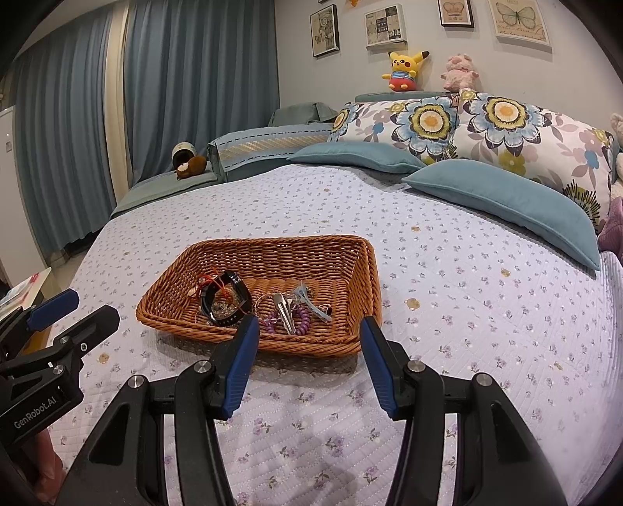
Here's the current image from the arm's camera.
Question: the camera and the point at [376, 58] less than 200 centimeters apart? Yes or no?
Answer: Yes.

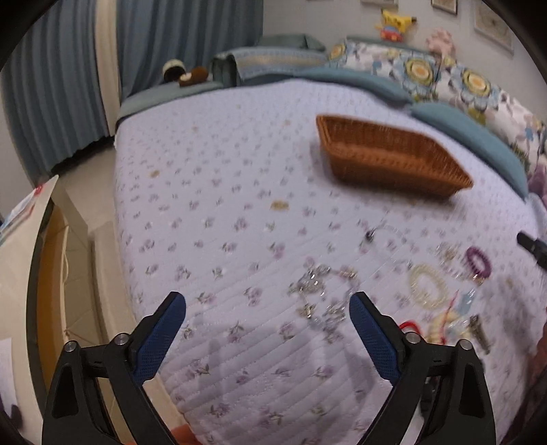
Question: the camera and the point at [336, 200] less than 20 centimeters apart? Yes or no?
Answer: No.

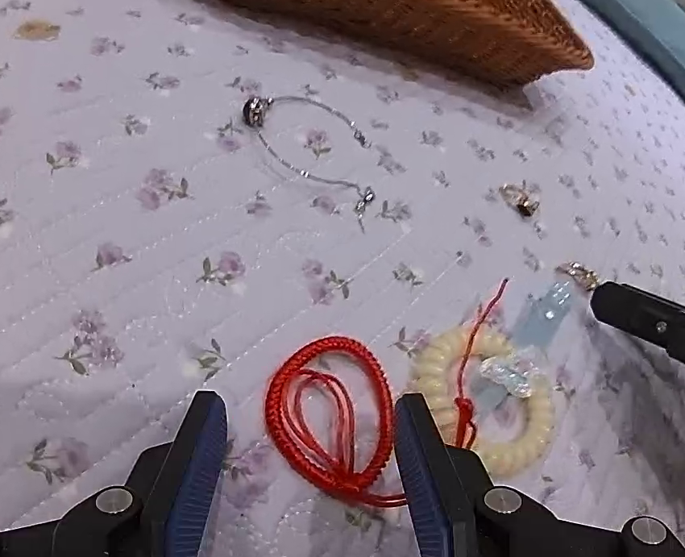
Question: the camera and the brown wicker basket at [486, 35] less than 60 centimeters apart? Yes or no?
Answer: Yes.

